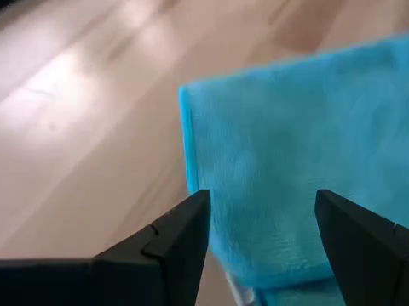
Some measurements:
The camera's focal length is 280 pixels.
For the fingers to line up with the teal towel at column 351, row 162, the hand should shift 2.0 in right.
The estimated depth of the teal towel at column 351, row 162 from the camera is 6.0 in.
